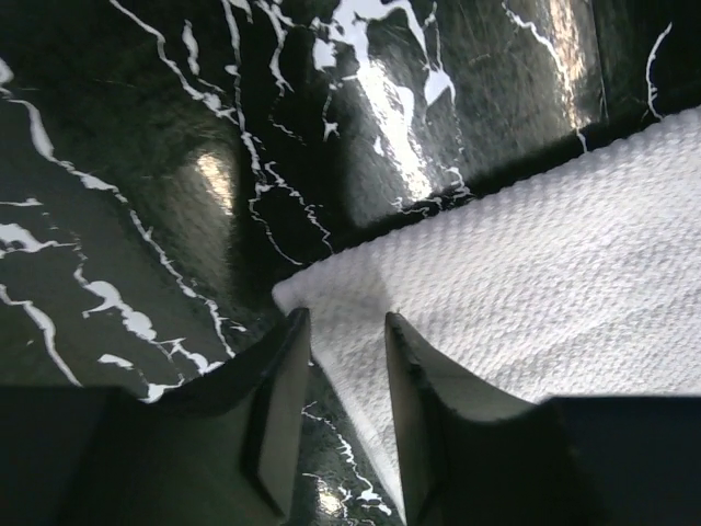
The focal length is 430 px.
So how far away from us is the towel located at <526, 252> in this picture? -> 149 mm
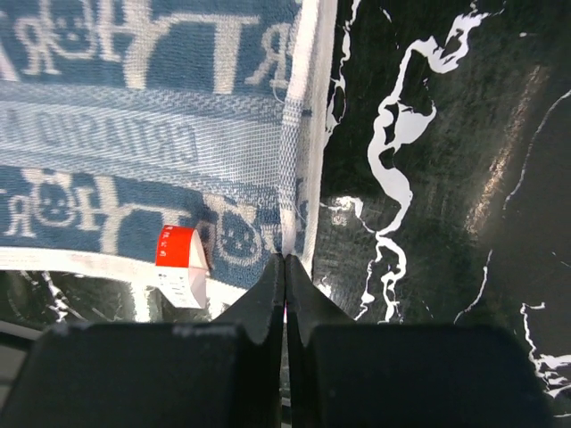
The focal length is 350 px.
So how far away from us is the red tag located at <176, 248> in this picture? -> 148 mm
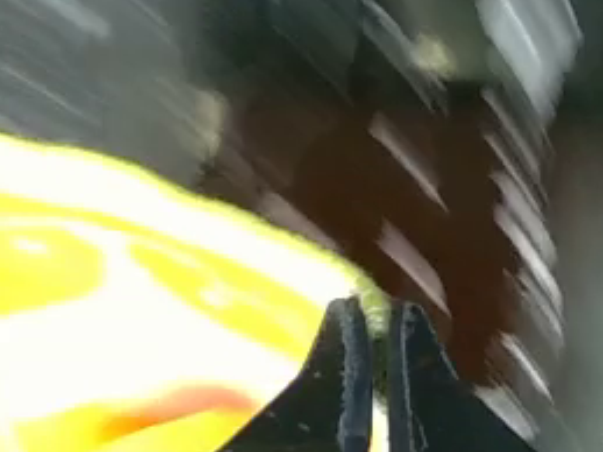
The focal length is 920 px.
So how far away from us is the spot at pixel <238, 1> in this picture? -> 319 mm
